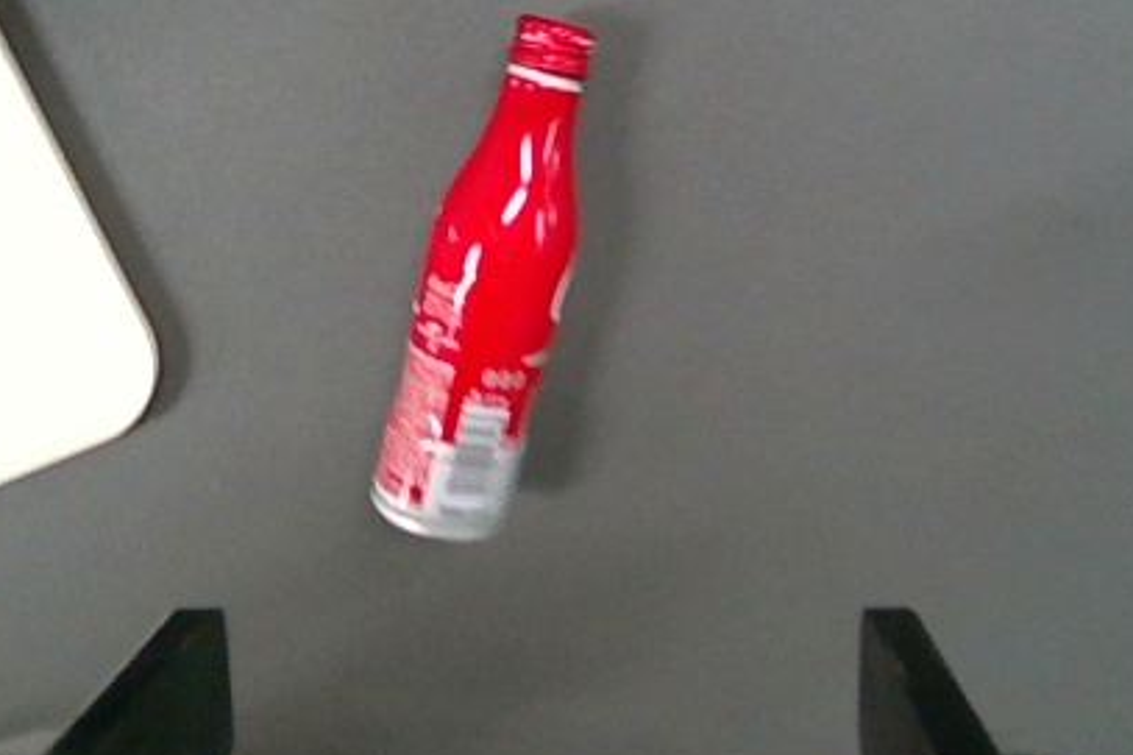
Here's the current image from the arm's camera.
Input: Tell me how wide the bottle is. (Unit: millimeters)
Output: 50
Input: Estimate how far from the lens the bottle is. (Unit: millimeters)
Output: 368
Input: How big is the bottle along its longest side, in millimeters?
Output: 187
